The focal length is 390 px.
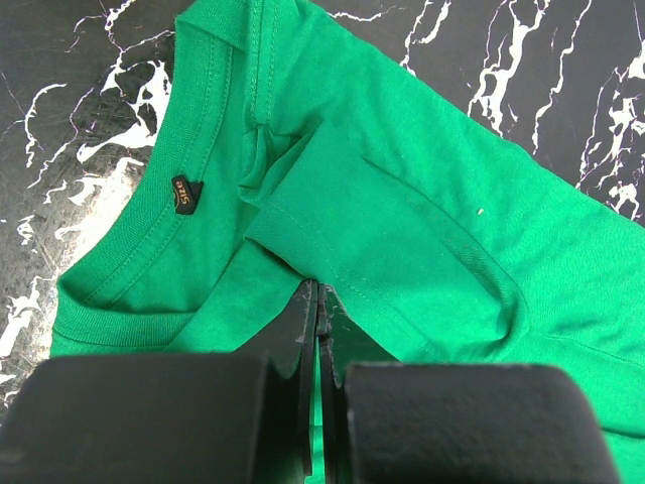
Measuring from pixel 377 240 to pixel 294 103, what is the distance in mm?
79

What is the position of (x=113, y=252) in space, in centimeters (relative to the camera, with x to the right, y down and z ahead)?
(-10.0, 0.3, 18.5)

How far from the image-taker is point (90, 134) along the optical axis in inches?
7.02

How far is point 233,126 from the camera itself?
0.19 meters

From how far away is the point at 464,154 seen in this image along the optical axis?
0.725 ft

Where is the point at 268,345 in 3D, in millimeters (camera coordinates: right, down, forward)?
(-12, 22, 87)

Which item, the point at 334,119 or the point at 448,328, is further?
the point at 448,328

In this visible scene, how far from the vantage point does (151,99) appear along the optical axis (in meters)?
0.18

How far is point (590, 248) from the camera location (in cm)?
25.2

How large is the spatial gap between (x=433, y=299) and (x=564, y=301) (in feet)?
0.34

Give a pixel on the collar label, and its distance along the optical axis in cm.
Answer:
[185,192], 18.3 cm

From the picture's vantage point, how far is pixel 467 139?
0.22m

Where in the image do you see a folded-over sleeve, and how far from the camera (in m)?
(404, 182), 0.216 m

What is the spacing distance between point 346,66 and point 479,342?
0.18 meters

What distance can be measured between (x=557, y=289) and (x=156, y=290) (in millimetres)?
236

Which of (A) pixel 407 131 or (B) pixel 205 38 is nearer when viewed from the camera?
(B) pixel 205 38

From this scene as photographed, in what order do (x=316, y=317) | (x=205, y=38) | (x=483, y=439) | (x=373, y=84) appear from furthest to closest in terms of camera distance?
(x=373, y=84) > (x=205, y=38) > (x=316, y=317) > (x=483, y=439)

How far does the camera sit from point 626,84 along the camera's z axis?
0.847 feet

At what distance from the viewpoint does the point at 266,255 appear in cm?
19.5
